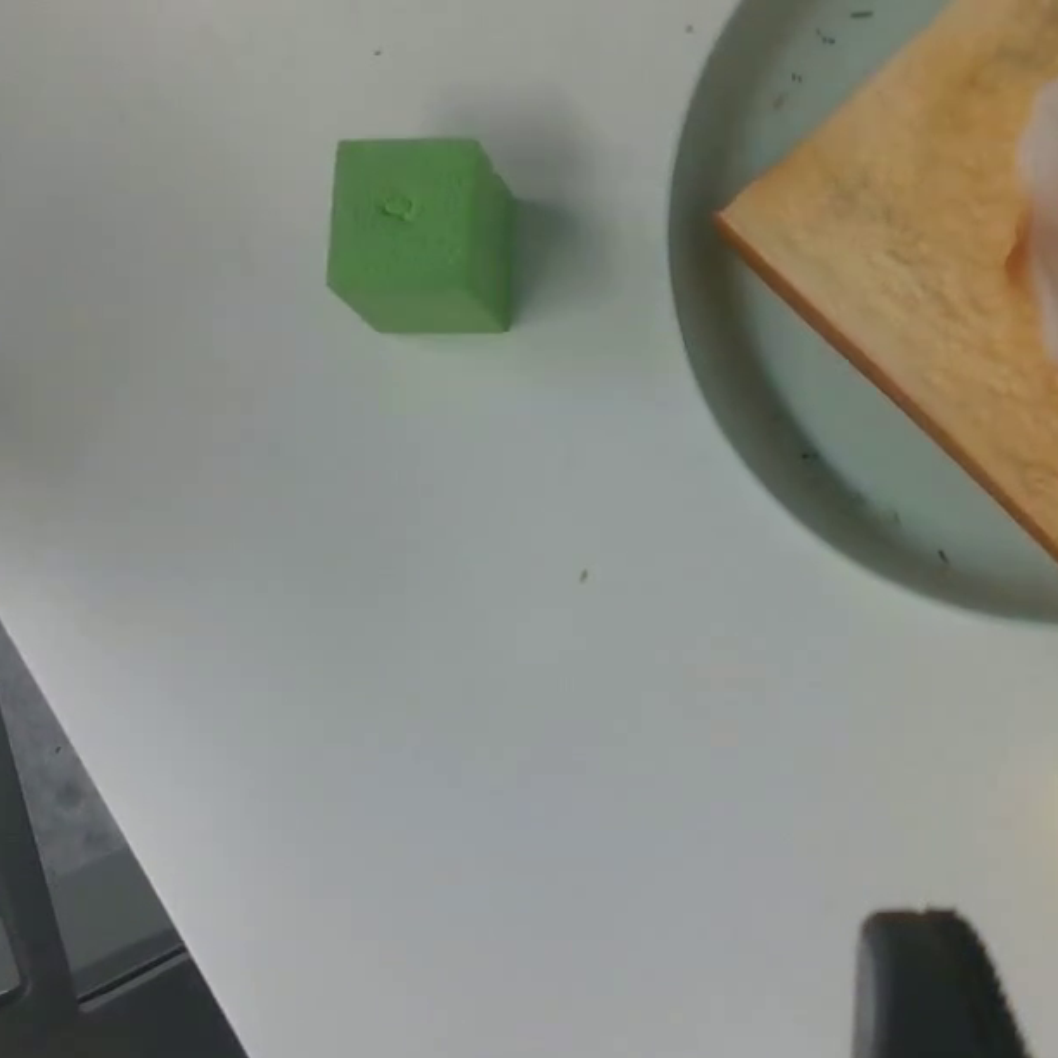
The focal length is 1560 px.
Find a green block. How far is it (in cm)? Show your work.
Pixel: (417, 201)
Endpoints: (420, 140), (420, 332)
Apparent size = 332 - 140 = 192 px
Actual size: about 4.5 cm
Depth = focal length * actual size / apparent size = 1560 * 4.5 / 192 = 36.6 cm
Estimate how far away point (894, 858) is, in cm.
35.2
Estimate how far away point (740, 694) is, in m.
0.364
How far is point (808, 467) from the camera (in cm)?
36.1
